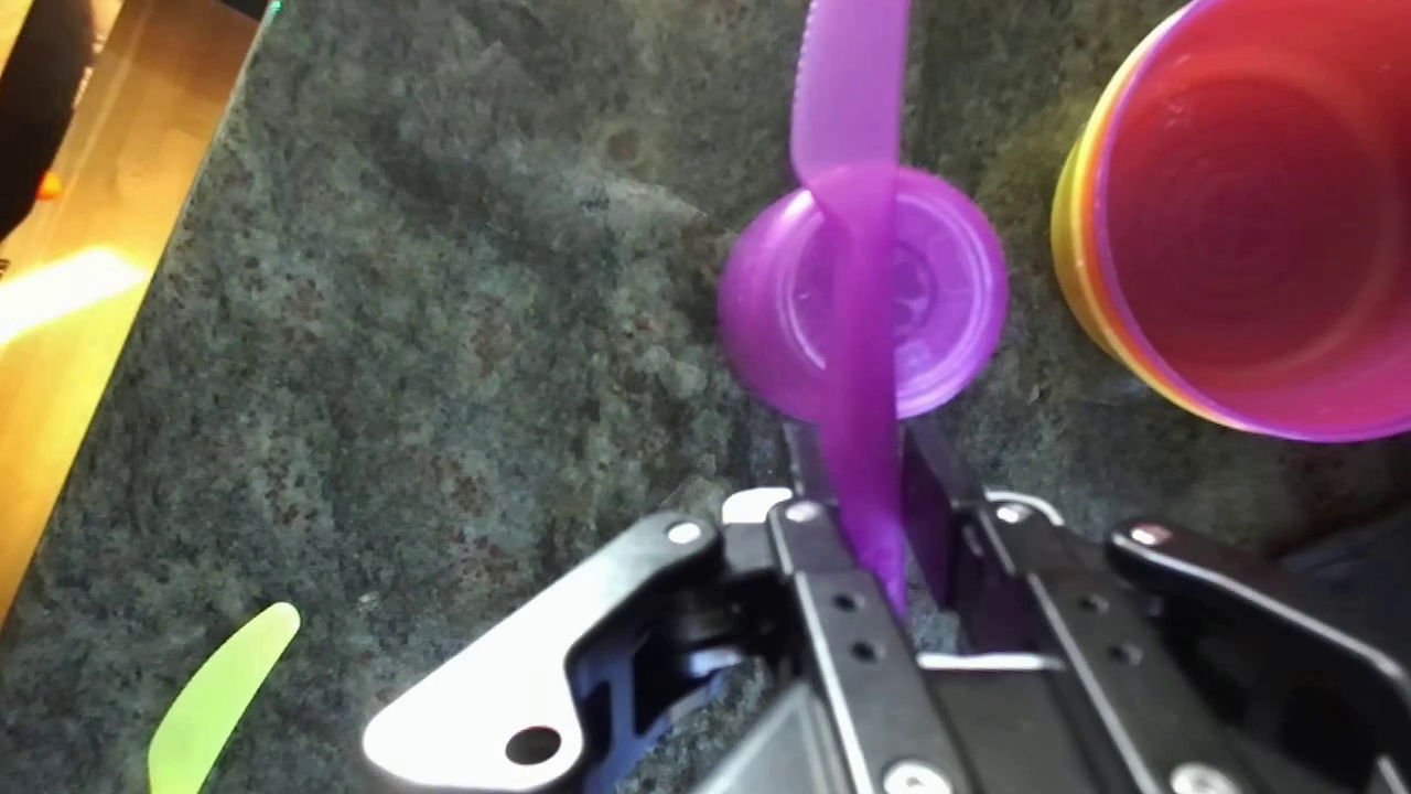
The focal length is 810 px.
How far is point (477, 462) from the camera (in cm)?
26.7
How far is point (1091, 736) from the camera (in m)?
0.083
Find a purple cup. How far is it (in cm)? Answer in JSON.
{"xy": [776, 282], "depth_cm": 17.8}
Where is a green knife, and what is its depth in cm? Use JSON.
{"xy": [207, 707], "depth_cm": 27.4}
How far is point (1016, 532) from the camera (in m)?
0.125
